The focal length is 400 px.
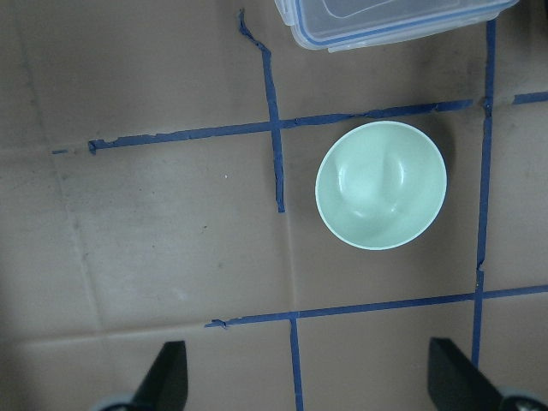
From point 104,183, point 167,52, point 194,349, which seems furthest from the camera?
point 194,349

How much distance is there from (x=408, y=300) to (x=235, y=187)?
261mm

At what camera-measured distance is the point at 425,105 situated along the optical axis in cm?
43.7

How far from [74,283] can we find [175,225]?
14.9 centimetres

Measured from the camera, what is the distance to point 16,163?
441 mm

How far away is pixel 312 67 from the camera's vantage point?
1.385 ft

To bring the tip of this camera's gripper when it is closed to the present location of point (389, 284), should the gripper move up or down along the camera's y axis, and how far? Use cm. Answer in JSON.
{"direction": "down", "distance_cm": 4.2}

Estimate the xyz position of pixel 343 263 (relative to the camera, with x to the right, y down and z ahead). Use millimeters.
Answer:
(79, 74, 486)

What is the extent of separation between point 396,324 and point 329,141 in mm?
253

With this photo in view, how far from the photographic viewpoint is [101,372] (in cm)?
52.1

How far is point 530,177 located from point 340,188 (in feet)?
0.73

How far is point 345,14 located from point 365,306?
33.9 cm

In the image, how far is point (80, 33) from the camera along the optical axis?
0.41m

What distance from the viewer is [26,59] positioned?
0.41 m

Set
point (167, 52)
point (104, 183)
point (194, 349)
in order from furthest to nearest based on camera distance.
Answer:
1. point (194, 349)
2. point (104, 183)
3. point (167, 52)

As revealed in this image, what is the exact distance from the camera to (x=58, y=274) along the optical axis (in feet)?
1.58

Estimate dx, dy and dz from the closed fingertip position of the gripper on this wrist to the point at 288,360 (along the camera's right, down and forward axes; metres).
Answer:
(0.002, 0.147, 0.362)

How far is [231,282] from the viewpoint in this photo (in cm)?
48.9

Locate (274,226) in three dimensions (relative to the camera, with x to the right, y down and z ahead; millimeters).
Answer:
(-6, 28, 470)

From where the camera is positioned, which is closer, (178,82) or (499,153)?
(178,82)

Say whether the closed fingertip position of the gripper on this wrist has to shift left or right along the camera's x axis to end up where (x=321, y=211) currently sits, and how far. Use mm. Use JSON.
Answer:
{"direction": "right", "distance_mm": 33}

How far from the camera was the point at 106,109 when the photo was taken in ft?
1.41

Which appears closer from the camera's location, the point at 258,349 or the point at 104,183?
the point at 104,183

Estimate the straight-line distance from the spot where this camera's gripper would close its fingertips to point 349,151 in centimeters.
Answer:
30.8

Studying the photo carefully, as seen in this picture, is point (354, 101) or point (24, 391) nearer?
point (354, 101)

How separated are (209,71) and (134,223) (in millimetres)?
195

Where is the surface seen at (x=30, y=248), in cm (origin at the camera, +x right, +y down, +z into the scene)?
(-29.7, 5.5, 47.1)
